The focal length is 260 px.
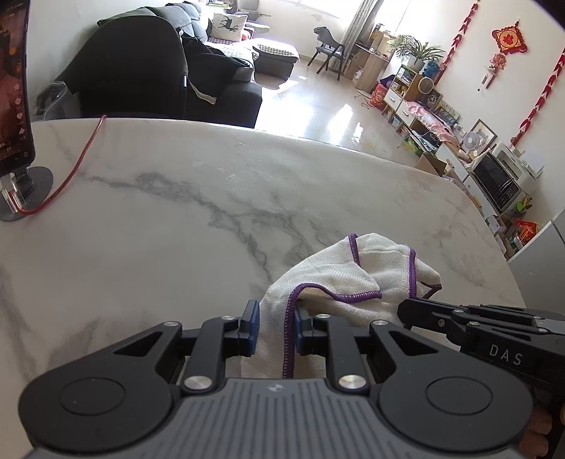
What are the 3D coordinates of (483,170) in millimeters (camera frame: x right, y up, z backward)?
(1744, 605, -1620)

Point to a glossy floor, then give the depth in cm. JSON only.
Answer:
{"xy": [317, 109], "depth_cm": 247.0}

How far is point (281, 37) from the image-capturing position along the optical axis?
11.147ft

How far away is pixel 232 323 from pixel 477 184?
2.39 m

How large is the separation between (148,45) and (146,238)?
0.86 m

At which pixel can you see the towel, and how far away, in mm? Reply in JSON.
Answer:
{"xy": [357, 282], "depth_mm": 176}

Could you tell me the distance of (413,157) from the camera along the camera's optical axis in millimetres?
2442

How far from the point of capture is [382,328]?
87mm

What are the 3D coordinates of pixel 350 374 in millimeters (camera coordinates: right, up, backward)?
(20, -35, -62)

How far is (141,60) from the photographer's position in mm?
655

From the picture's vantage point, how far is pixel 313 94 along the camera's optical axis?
2763 mm

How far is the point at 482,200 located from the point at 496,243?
69.42 inches

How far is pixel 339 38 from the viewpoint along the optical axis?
3.49 metres

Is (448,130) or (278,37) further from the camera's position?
(278,37)

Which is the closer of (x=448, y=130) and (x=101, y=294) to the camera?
(x=101, y=294)

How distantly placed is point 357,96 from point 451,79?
1.51 meters

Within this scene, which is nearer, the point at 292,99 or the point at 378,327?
the point at 378,327

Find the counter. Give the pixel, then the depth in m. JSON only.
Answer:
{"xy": [169, 226], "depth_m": 0.219}

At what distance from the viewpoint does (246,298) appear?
201 mm

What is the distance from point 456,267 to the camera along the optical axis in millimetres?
307
